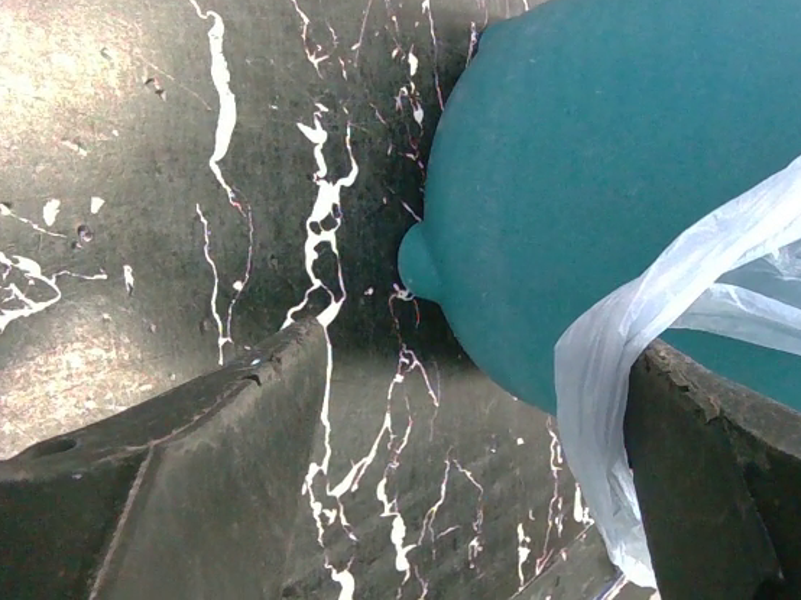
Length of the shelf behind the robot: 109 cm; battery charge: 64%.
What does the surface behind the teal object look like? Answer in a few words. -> Dark, with white crack-like veins
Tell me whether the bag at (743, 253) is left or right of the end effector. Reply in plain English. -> Right.
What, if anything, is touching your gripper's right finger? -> A strip of thin, whitish plastic is draped over your right finger.
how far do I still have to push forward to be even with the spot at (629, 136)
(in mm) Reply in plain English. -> About 69 mm.
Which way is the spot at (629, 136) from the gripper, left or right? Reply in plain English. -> I'm going with right.
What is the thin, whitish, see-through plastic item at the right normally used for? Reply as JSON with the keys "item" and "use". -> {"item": "thin plastic bag", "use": "holding or carrying things"}
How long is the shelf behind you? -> The shelf behind you is 109 cm long.
